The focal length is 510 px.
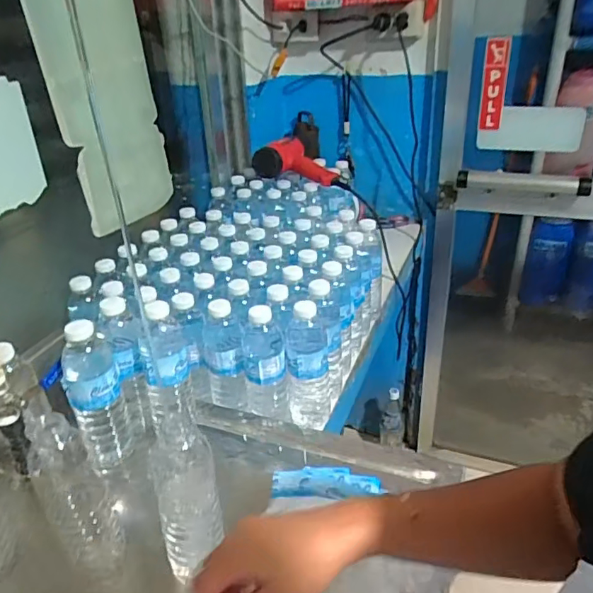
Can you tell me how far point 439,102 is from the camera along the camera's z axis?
128.7 centimetres

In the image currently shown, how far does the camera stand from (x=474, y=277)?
249.5cm

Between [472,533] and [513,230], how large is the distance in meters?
2.190

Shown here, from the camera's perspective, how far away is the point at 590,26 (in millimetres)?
1844

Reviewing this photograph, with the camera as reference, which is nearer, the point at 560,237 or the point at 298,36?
the point at 298,36

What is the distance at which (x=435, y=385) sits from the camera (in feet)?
5.683

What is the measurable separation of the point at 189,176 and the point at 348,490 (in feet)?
3.080

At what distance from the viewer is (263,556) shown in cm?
37.2

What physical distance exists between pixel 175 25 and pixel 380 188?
66.5 centimetres

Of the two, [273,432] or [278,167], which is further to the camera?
[278,167]

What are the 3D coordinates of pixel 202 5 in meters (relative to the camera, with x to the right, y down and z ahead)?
(-0.226, -0.702, 1.238)

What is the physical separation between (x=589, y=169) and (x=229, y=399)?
1908mm

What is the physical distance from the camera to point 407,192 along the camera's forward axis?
1.434 meters

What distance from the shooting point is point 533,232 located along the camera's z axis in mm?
2267

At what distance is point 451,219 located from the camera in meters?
1.351

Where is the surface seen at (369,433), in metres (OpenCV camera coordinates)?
(0.269, 0.507, 1.901)

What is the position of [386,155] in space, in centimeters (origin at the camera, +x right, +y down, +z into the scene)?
(24.6, -38.8, 141.0)

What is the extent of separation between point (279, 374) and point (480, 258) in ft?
6.314

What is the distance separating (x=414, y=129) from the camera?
1366 mm

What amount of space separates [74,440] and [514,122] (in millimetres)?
1077

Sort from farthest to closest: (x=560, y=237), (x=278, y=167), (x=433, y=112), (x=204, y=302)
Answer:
(x=560, y=237)
(x=433, y=112)
(x=278, y=167)
(x=204, y=302)

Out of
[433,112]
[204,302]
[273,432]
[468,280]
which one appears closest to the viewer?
[273,432]

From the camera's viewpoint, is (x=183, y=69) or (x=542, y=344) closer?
(x=183, y=69)
